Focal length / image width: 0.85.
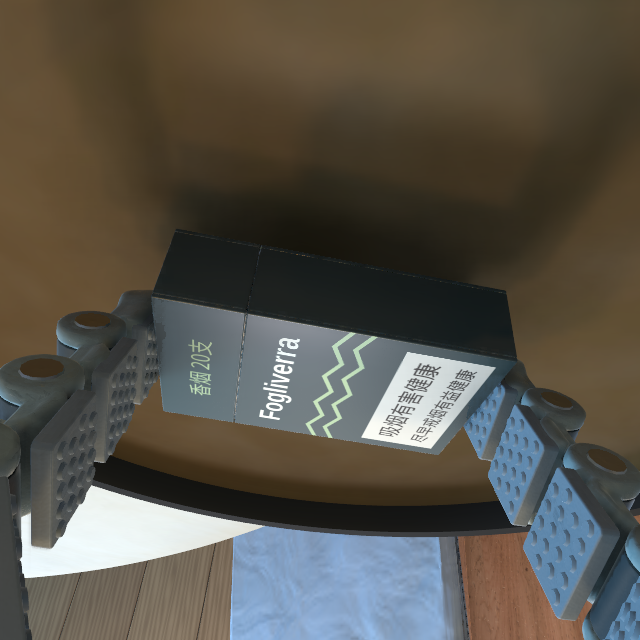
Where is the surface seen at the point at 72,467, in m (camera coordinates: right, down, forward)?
(-0.043, 0.026, 0.095)

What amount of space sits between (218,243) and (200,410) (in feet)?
0.181

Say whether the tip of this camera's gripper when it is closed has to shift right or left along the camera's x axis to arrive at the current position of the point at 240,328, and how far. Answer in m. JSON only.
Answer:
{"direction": "left", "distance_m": 0.020}

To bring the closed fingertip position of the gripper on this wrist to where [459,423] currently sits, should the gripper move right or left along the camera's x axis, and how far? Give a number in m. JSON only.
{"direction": "right", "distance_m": 0.040}

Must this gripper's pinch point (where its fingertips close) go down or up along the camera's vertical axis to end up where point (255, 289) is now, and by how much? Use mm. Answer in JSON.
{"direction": "up", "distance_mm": 23}

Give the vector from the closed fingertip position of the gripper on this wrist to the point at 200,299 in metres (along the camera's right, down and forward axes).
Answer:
(-0.028, -0.020, -0.023)

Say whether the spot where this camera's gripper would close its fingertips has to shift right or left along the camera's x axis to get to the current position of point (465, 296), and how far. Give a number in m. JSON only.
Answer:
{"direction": "right", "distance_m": 0.037}

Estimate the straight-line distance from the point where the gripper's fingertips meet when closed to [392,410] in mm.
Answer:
24

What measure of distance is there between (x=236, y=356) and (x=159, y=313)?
0.023 meters

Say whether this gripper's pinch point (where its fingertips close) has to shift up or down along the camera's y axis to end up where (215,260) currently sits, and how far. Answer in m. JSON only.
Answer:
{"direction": "up", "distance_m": 0.030}

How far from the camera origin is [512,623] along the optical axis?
1.682 meters

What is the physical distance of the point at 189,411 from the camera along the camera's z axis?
0.547 ft

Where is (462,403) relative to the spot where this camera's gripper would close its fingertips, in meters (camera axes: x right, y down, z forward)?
(0.038, 0.008, 0.000)

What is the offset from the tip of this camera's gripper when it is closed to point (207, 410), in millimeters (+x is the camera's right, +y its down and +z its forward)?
(-34, 12, 16)

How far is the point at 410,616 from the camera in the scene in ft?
2.439

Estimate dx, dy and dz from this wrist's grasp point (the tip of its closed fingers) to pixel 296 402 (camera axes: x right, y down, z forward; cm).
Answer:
(-0.7, 0.8, 0.8)

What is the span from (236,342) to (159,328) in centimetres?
1.9

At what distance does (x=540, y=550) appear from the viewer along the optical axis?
0.109 m

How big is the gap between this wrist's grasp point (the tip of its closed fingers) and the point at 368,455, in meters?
0.143

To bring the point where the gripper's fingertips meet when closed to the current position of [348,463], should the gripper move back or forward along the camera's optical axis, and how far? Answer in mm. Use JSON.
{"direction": "forward", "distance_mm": 140}
